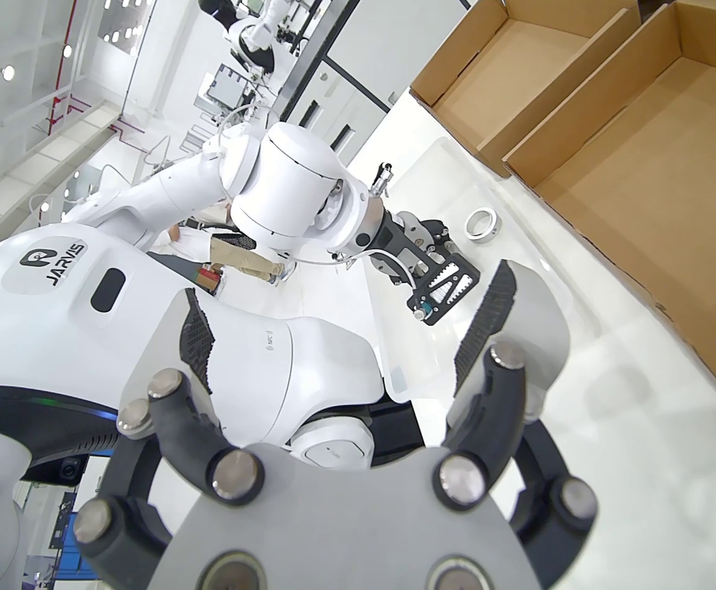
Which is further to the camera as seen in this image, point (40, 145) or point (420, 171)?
point (40, 145)

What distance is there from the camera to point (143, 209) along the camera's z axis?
0.42 meters

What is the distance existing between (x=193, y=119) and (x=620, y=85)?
289.92 inches

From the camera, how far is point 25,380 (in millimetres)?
266

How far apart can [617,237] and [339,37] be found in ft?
2.82

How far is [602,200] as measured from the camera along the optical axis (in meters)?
0.30

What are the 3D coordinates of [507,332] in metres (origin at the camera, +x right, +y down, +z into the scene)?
(0.040, 0.010, 0.081)

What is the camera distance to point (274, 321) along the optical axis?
52.8 cm

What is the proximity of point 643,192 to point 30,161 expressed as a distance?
7.53 metres

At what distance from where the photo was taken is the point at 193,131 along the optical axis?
17.844ft

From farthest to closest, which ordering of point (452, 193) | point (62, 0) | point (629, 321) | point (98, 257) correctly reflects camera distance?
point (62, 0) > point (452, 193) > point (98, 257) > point (629, 321)

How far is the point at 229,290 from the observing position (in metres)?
4.46

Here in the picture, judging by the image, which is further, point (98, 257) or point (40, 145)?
point (40, 145)

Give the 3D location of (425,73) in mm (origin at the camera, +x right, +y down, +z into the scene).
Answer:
(130, -434, 546)

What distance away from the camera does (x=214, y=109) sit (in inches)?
203.29

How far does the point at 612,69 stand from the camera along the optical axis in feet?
0.88

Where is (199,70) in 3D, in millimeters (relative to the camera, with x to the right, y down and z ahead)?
(-3036, -4248, 5154)

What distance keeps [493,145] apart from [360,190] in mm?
205

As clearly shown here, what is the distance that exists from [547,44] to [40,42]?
7645 mm

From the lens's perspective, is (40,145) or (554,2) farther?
(40,145)

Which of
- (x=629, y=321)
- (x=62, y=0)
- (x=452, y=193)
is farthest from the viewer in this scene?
(x=62, y=0)

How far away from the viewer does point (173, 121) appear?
5.82 m

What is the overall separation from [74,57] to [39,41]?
921 mm
